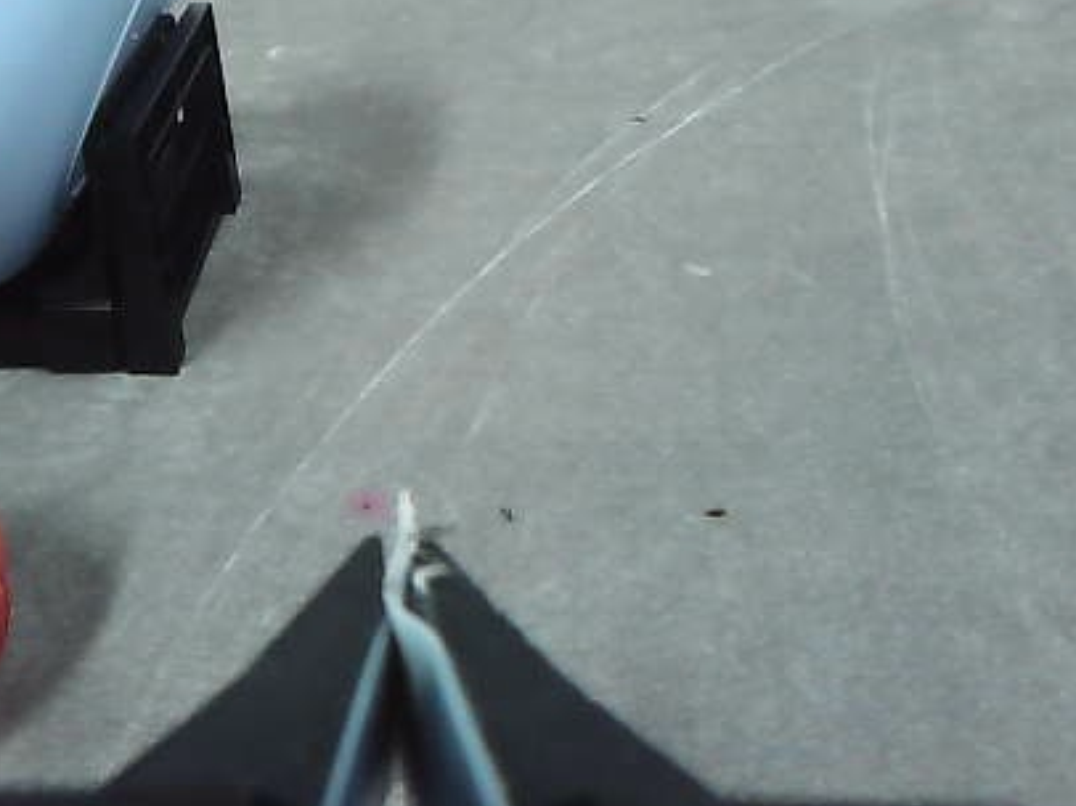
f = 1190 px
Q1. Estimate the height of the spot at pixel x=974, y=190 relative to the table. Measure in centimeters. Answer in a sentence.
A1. It's 0.0 cm up.

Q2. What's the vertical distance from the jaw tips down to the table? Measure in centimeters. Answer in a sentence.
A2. The drop is 11.7 cm.

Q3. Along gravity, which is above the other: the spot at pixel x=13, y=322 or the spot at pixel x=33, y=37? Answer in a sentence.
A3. It's the spot at pixel x=33, y=37.

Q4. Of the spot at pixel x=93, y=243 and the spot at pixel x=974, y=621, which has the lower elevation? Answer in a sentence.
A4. The spot at pixel x=974, y=621 is lower.

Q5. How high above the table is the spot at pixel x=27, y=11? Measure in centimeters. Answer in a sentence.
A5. It's 12.5 cm up.

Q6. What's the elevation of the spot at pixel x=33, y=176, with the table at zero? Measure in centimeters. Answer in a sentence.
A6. It's 7.6 cm up.

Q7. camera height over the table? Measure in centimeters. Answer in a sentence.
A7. The camera is at 21.4 cm.

